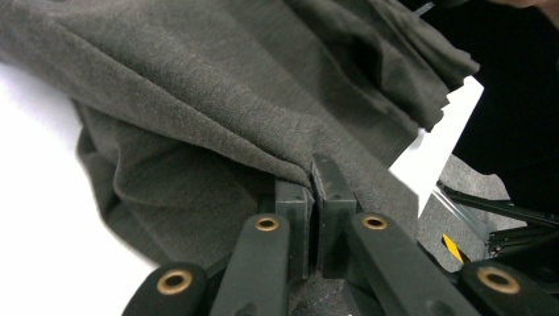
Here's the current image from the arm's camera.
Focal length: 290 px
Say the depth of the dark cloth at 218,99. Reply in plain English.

The camera sees the dark cloth at 218,99 at a depth of 108 mm.

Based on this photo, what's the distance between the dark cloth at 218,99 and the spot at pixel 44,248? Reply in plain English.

A string stretched from the dark cloth at 218,99 to the spot at pixel 44,248 would measure 140 mm.

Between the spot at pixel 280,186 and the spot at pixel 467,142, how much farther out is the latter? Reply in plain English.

Along the optical axis, the spot at pixel 467,142 is offset behind the spot at pixel 280,186 by 1109 mm.

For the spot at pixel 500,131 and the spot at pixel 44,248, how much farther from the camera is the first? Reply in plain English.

Seen from the camera, the spot at pixel 500,131 lies further off than the spot at pixel 44,248 by about 934 mm.

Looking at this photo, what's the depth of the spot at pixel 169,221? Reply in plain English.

The distance between the camera and the spot at pixel 169,221 comes out to 154 mm.

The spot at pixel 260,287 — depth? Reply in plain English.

The photo places the spot at pixel 260,287 at a depth of 52 mm.

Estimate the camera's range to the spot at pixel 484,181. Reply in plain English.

The distance between the lens and the spot at pixel 484,181 is 1470 mm.

